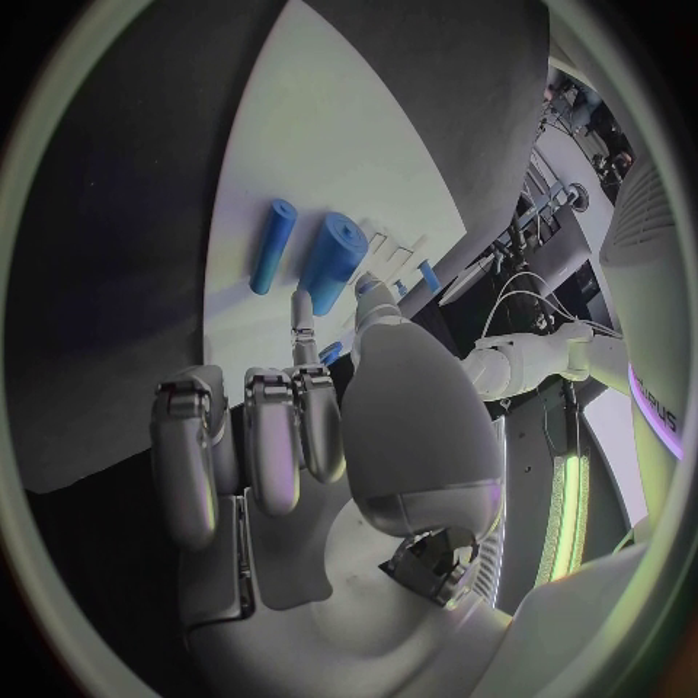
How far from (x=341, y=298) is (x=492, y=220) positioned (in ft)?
1.35

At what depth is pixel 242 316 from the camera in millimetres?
146

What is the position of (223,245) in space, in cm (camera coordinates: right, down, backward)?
(-6.6, -4.6, -8.9)

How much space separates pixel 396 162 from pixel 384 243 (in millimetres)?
57

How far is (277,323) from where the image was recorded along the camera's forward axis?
188 mm

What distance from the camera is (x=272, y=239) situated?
9.1 cm

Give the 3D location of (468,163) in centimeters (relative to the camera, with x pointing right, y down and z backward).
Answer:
(12.7, -15.1, -14.0)

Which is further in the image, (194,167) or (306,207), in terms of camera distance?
(306,207)

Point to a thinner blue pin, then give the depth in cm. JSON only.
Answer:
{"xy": [274, 245], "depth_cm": 9.3}

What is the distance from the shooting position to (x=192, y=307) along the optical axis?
0.11 meters

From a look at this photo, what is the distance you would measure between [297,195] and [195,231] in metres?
0.06

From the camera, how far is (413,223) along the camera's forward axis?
7.10 inches

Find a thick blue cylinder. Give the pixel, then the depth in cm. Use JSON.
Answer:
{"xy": [330, 261], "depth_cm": 11.7}

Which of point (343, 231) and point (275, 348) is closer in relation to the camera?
point (343, 231)

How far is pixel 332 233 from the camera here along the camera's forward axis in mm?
107

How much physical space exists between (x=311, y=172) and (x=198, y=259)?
7.4 centimetres

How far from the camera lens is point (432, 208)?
0.575 feet

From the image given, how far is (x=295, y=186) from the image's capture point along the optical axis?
0.292 feet
